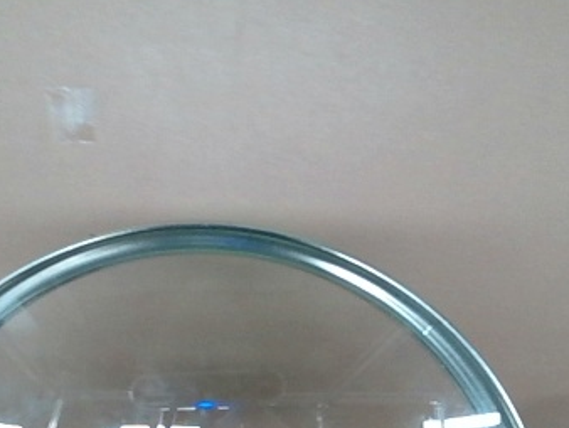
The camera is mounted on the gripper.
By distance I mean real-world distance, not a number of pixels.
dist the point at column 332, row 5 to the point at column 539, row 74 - 12.1 centimetres
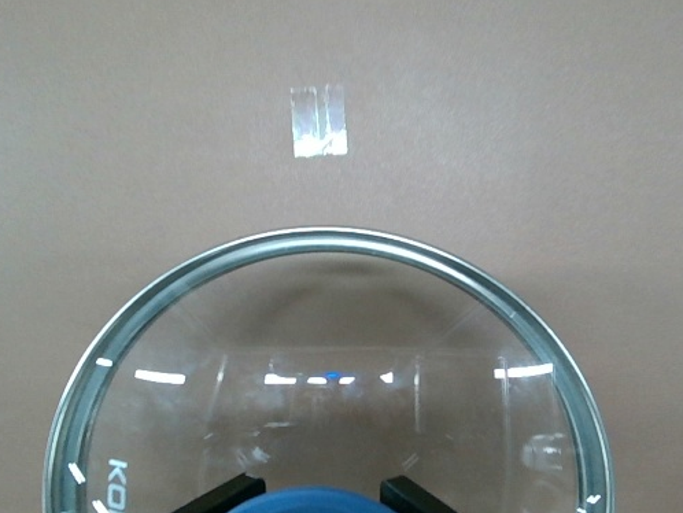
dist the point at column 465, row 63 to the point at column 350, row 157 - 6.5 centimetres
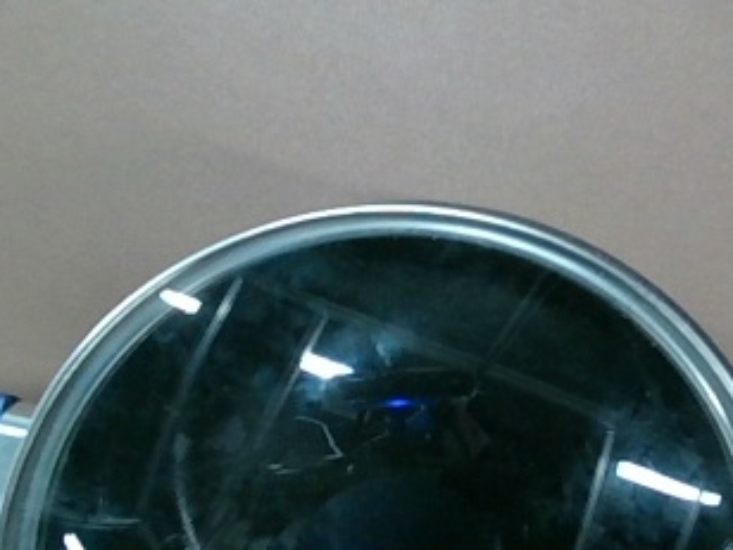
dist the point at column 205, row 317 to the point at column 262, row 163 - 8.4 centimetres
